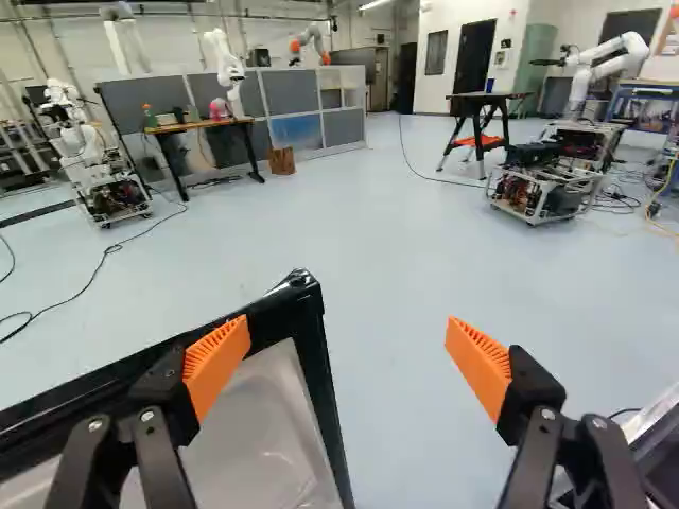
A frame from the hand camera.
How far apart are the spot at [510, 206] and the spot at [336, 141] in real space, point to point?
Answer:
3.16 meters
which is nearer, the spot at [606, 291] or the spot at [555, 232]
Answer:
the spot at [606, 291]
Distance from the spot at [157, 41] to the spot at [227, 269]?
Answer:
7.36 meters
